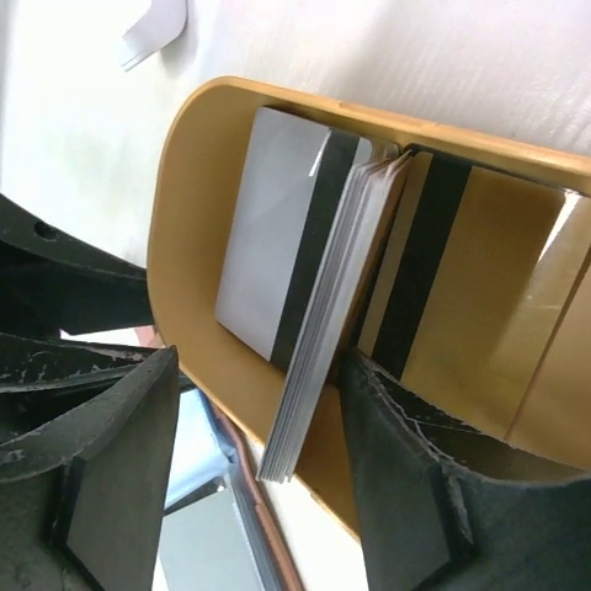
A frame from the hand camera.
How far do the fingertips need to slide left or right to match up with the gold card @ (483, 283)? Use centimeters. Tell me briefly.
Best guess: 6.0 cm to the right.
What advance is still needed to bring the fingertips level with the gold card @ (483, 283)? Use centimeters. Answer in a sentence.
The gold card @ (483, 283) is 1.0 cm ahead.
